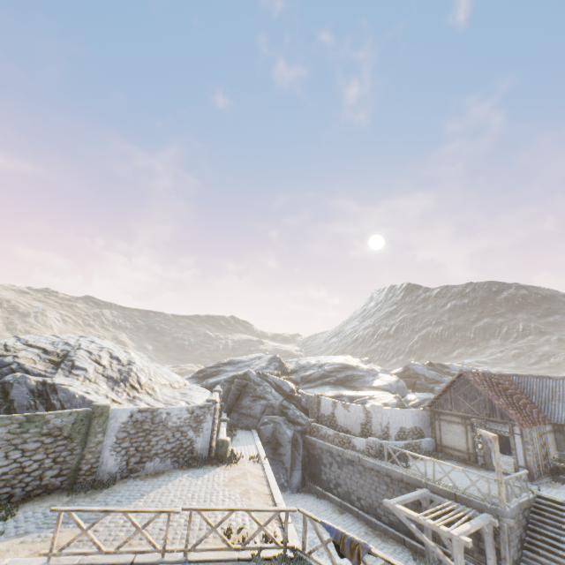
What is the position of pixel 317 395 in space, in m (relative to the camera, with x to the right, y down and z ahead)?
(3.04, 9.82, 24.66)

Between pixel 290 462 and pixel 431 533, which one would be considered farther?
pixel 290 462

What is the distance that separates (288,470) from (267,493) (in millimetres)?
10021

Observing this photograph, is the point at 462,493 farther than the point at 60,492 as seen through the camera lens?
Yes

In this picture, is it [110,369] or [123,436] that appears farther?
[110,369]

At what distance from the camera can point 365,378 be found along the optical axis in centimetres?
3512

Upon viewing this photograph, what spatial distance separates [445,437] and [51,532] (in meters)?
22.4

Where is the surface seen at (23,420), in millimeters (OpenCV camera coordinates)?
(-9967, 5315, 10867)

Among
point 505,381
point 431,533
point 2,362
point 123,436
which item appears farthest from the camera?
point 505,381

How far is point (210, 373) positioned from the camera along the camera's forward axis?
3478 centimetres

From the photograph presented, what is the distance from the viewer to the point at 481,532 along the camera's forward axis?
485 inches

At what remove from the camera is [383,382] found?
34000 mm

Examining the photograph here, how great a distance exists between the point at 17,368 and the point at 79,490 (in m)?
9.44

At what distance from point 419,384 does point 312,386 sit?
15.7 metres

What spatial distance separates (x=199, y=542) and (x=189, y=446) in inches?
299

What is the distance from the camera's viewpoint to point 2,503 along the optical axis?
977cm

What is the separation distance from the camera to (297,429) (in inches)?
924

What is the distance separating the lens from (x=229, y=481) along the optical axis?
13.4 m

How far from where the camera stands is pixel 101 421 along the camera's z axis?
12.5 metres

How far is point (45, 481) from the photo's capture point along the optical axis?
1105cm

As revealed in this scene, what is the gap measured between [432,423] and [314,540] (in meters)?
11.9

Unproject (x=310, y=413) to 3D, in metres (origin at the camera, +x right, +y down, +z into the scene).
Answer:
(2.53, 11.95, 25.75)

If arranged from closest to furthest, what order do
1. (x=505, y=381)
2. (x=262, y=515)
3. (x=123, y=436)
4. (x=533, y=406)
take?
(x=262, y=515)
(x=123, y=436)
(x=533, y=406)
(x=505, y=381)
